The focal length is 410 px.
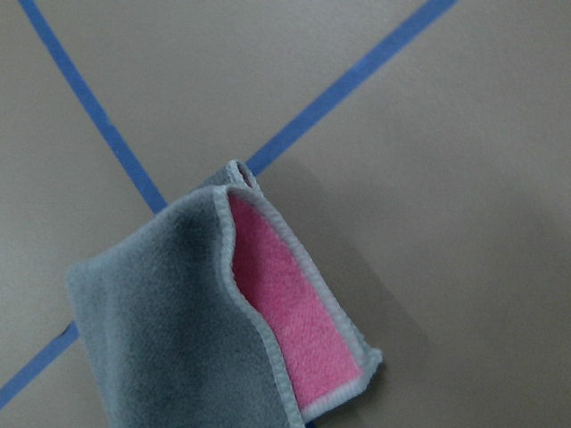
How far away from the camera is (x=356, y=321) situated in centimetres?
18.7

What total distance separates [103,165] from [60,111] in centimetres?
5.3

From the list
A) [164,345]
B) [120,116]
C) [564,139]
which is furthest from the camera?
[120,116]

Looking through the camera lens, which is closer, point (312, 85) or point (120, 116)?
point (312, 85)

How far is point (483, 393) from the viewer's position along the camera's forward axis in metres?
0.168

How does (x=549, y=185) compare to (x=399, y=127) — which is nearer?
(x=549, y=185)

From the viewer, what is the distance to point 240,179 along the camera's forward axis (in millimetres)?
202

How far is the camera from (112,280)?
0.674ft

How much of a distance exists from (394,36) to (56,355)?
0.842 ft

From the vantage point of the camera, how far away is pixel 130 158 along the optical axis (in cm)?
23.8

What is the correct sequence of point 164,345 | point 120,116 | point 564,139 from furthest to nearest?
point 120,116, point 164,345, point 564,139

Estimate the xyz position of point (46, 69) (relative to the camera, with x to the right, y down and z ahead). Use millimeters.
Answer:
(-156, -94, 268)

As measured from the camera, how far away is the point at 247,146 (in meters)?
0.214

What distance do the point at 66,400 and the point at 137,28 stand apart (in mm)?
223

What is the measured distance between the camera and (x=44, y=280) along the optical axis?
252 mm

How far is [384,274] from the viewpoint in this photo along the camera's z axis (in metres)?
0.185

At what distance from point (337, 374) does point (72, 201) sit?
0.605 feet

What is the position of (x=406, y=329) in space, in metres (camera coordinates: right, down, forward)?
(0.053, 0.051, 0.180)

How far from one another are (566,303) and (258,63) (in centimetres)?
17.8

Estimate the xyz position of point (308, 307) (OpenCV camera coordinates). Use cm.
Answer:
(1.0, 4.4, 19.0)

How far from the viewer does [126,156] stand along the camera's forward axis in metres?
0.239

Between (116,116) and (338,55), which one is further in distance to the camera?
(116,116)

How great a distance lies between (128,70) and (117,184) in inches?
2.68
